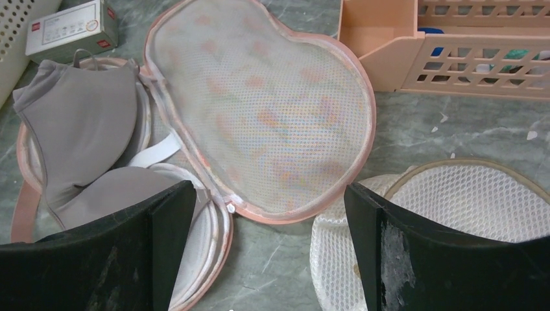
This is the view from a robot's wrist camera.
Along the camera's viewing axis, the small box seen at x=77, y=28 is 0.359 m out.
